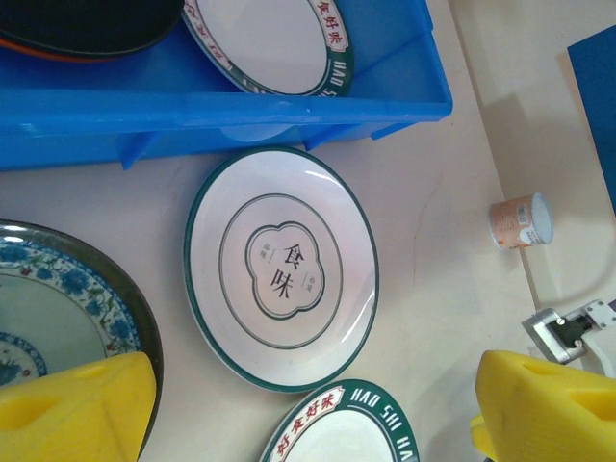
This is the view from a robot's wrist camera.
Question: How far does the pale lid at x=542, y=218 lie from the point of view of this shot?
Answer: 53.5 cm

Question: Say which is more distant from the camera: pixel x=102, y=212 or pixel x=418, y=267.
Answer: pixel x=418, y=267

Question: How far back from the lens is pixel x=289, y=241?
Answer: 29.7 cm

